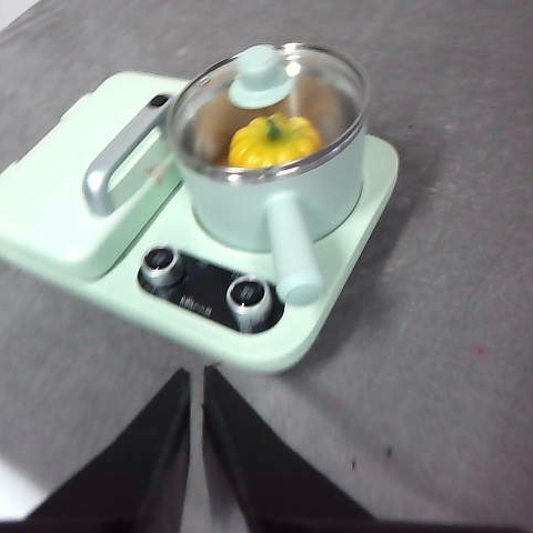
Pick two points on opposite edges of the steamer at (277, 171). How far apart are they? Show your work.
Physical span: about 15.2 cm
Endpoints: (177, 163), (361, 179)
Span in the image = sqrt((361 - 177)^2 + (179 - 163)^2) = 185 px
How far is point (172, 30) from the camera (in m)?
0.81
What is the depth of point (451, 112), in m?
0.55
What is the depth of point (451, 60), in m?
0.60
